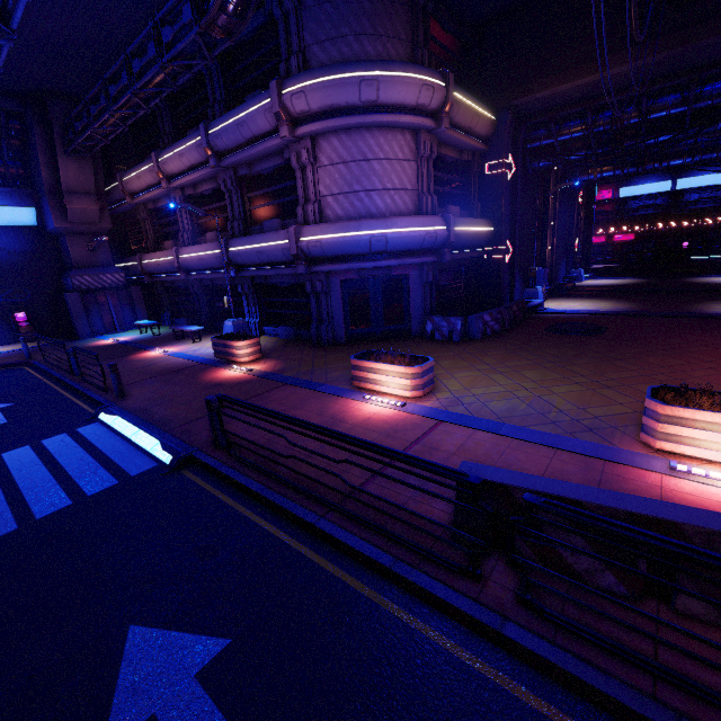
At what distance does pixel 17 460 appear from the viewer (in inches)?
306

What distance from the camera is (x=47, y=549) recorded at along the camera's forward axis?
5.10m

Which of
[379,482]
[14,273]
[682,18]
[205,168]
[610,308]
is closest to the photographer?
[379,482]

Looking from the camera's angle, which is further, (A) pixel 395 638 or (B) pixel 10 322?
(B) pixel 10 322

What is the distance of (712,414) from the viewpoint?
525cm

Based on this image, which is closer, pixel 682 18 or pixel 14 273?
pixel 682 18

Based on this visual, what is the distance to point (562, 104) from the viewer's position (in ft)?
53.5

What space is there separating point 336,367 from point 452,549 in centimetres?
801

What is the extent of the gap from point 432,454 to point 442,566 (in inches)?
93.9

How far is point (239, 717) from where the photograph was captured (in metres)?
3.02

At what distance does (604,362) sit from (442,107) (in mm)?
10234

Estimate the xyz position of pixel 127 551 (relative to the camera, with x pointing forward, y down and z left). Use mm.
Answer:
(4938, 2615, 3186)

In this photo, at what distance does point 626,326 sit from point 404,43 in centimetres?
1313

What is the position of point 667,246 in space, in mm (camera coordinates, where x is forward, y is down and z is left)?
(51438, -16315, -43802)

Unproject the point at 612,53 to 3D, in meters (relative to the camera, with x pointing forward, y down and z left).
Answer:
(13.16, -11.20, -9.19)

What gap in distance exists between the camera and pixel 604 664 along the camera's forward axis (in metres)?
3.01

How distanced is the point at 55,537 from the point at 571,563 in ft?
22.6

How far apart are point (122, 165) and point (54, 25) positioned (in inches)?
431

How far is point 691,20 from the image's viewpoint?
1180 cm

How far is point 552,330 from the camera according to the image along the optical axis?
14148 millimetres

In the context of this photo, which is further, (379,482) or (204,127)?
(204,127)

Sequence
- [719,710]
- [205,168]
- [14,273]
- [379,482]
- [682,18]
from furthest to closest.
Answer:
[14,273], [205,168], [682,18], [379,482], [719,710]

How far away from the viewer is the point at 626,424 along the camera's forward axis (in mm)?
6777
